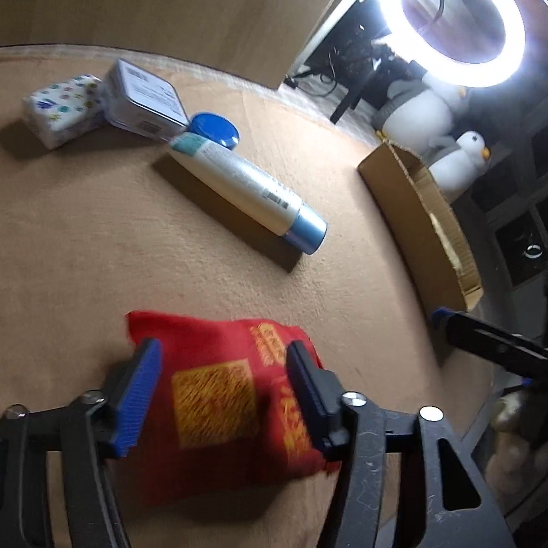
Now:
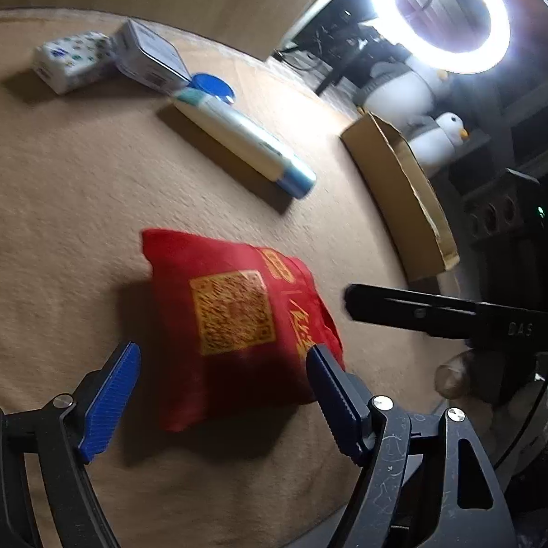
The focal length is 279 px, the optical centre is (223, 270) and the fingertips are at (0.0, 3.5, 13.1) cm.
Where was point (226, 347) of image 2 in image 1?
[207, 442]
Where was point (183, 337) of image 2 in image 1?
[163, 432]
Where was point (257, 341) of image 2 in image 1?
[239, 435]
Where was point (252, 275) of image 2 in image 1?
[238, 367]
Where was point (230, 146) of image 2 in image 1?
[231, 199]
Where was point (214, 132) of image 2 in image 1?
[213, 184]
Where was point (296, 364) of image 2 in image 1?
[282, 455]
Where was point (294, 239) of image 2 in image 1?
[301, 300]
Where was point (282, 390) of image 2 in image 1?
[265, 474]
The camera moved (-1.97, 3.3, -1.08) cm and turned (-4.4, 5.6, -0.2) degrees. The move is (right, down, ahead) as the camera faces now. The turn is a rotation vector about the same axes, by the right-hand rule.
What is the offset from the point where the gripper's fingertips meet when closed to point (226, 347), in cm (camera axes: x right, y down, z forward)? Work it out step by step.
Match in image 1: (207, 442)
Lens distortion: too large to triangulate
Depth ≈ 12.5 cm
Right of the camera ≈ 0.1 cm
Down from the camera ≈ 3.6 cm
Offset = (right, down, depth) - fingertips = (0.1, 3.6, 12.5) - (0.0, 3.5, 13.1) = (0.1, 0.1, -0.6) cm
Between the fingers? yes
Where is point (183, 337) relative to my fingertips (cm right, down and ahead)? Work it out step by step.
Match in image 1: (163, 432)
Lens distortion: too large to triangulate
Depth ≈ 12.5 cm
Right of the camera = (x - centre x) × depth / focal length = (183 - 223) × 12.5 / 279 = -1.8 cm
Down from the camera = (y - centre y) × depth / focal length = (337 - 270) × 12.5 / 279 = 3.0 cm
Offset = (right, down, depth) - fingertips = (-1.8, 3.0, 12.5) - (0.0, 3.5, 13.1) = (-1.8, -0.5, -0.6) cm
Between the fingers? yes
